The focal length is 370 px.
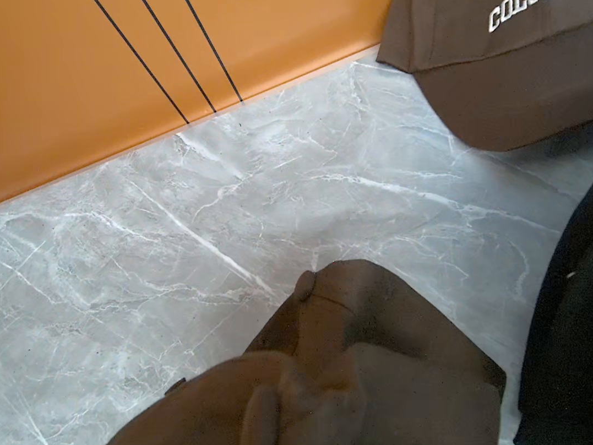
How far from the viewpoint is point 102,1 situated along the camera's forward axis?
0.337m

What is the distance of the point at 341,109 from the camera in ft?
1.210

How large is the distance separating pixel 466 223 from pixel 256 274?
6.61 inches

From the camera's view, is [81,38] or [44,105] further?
[44,105]

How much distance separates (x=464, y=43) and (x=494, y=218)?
0.145 metres

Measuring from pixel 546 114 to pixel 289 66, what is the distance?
262 millimetres

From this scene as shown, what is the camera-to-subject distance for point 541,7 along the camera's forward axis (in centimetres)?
27.6

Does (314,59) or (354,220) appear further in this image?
(314,59)

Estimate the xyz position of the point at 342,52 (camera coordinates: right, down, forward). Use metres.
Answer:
(0.051, -0.178, 0.421)

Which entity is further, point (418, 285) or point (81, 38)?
point (81, 38)

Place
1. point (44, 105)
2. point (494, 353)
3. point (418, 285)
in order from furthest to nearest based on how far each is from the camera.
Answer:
point (44, 105)
point (418, 285)
point (494, 353)

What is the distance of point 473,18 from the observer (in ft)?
1.023

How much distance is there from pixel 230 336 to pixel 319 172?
15.4 cm

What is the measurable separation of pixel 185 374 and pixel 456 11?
0.359 m

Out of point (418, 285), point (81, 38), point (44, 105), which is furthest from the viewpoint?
point (44, 105)

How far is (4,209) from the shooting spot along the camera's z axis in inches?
18.40

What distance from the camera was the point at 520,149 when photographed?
0.950 ft

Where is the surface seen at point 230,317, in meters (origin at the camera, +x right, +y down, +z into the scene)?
(-0.053, 0.072, 0.299)

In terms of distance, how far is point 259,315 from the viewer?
292mm

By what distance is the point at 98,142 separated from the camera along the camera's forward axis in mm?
460

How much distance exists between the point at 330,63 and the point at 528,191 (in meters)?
0.250

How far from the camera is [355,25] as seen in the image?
0.402 meters

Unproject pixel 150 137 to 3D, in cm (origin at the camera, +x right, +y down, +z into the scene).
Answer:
(-18.1, -9.8, 46.2)
